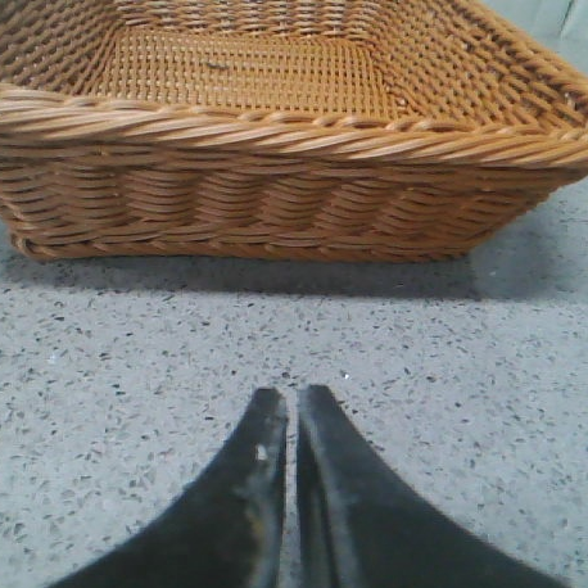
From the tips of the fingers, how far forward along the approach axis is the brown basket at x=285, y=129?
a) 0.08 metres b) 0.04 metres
a)
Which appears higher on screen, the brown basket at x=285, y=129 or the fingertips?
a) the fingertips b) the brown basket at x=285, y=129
b)
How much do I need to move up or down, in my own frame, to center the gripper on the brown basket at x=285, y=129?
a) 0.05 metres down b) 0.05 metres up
b)
